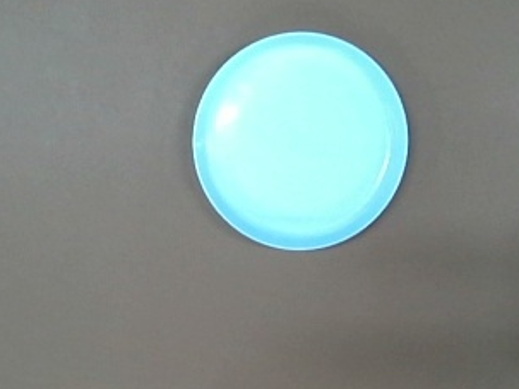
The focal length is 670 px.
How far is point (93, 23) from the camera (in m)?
0.58
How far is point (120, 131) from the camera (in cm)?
59.1
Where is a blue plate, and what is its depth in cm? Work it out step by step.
Location: (298, 120)
Opposite edges: (300, 33), (300, 249)
Span in the image = 249 - 33 = 216 px
Physical span ≈ 18.5 cm
Distance from the camera = focal length · physical span / span in the image = 670 · 18.5 / 216 = 57.4 cm
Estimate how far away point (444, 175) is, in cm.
59.6
